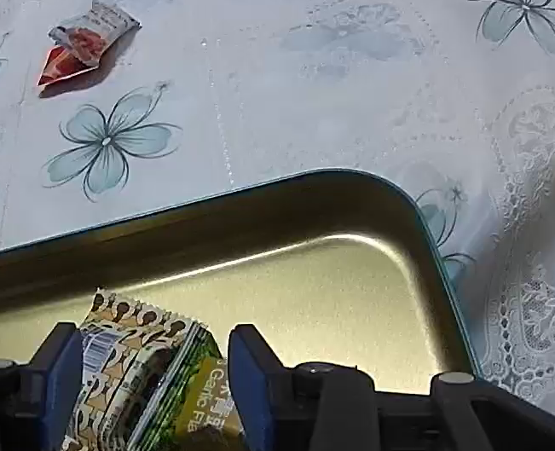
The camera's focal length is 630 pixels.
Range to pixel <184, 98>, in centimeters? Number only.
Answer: 34.9
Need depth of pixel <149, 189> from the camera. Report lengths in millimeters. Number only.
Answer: 309
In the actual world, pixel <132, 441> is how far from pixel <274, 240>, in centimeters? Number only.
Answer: 9.9
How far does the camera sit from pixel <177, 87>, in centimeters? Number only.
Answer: 35.6
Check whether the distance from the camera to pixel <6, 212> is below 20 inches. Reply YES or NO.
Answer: YES.
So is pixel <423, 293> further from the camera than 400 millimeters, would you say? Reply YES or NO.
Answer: NO.
